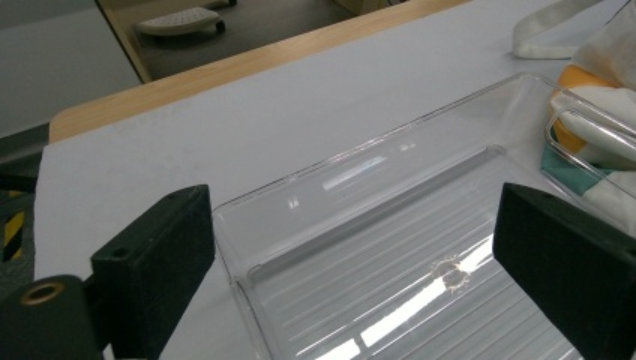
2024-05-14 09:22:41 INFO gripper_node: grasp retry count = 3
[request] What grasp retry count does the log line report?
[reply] The log line reports a grasp retry count of 3.
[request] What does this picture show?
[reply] A robot gripper's two dark jaws are over a clear plastic tray on a pale tabletop, with some white, orange and teal material at the right.
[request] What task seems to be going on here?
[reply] Possibly reaching for or into a clear tray
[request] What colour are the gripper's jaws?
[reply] Black
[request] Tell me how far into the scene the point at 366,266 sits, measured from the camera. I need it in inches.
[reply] 9.3 inches
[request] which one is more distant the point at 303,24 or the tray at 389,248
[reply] the point at 303,24
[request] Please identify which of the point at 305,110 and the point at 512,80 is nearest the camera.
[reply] the point at 512,80
